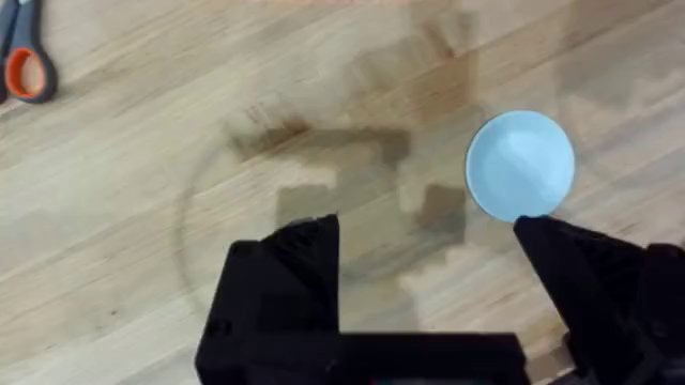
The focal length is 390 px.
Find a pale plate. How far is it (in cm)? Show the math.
Location: (520, 166)
Opposite edges: (464, 176), (573, 153)
Size in the image = √((573 - 464)² + (176 - 153)²) = 111 px
Real size ≈ 11.6 cm
Distance = focal length × real size / size in the image = 390 × 11.6 / 111 = 40.8 cm
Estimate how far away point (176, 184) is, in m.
0.379
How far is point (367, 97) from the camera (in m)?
0.388
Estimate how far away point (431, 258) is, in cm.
40.4
